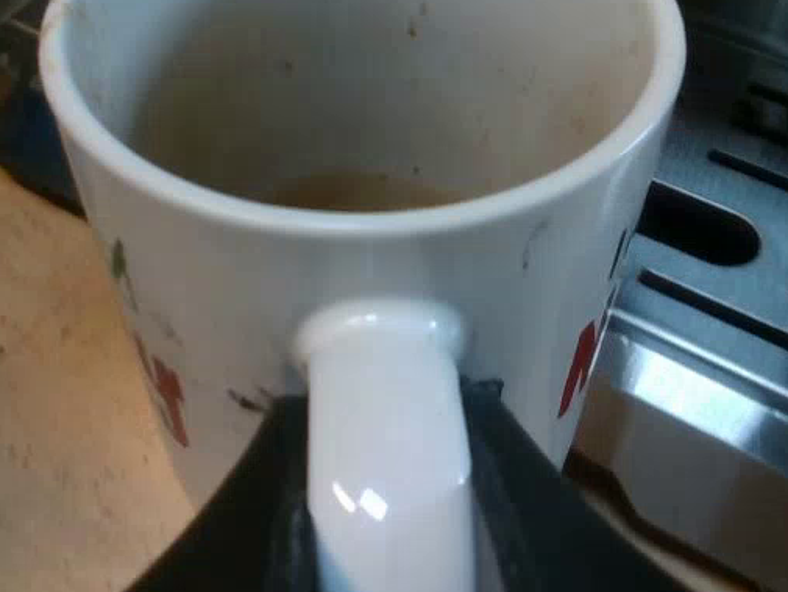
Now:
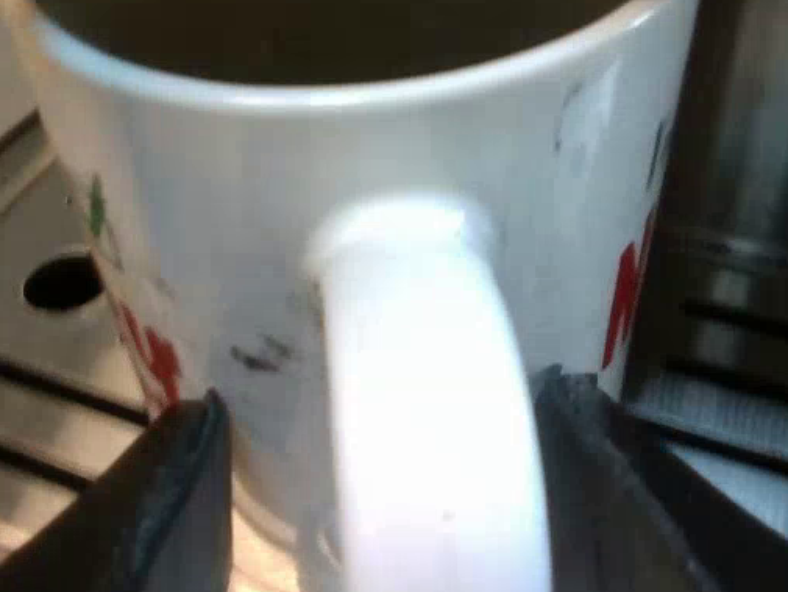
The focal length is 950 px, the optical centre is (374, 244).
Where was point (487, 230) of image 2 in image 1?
moved
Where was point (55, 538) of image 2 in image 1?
on the gripper
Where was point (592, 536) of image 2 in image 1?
on the gripper
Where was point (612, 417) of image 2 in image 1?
on the gripper
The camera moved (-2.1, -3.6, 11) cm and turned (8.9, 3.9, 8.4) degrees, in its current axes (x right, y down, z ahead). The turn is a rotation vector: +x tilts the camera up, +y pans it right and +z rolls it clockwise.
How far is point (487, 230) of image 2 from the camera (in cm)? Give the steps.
Same point in image 1: it moved, so can't triangulate
Depth ~ 10.7 cm
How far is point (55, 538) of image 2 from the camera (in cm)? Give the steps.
Same point in image 1: it moves with the camera, so can't triangulate
Depth ~ 8.1 cm
